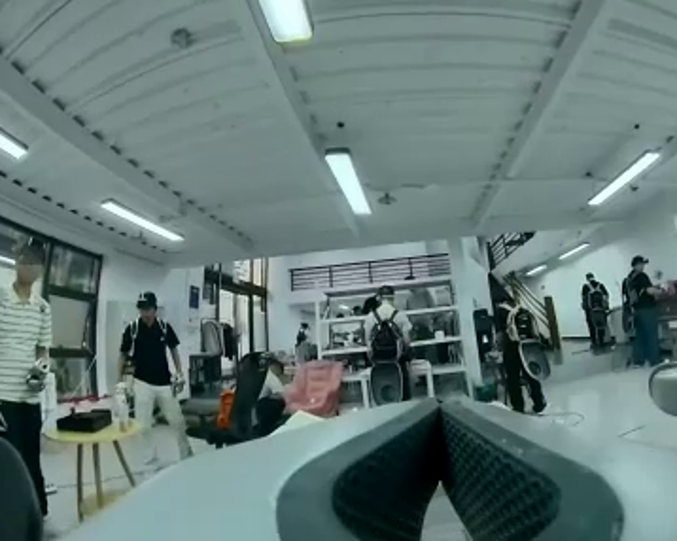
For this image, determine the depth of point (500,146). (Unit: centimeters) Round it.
231
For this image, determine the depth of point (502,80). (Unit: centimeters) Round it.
158
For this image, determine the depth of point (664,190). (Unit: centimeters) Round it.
247
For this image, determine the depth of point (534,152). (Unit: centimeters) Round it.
232
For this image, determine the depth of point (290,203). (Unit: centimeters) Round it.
364
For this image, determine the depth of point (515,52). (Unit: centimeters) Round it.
133
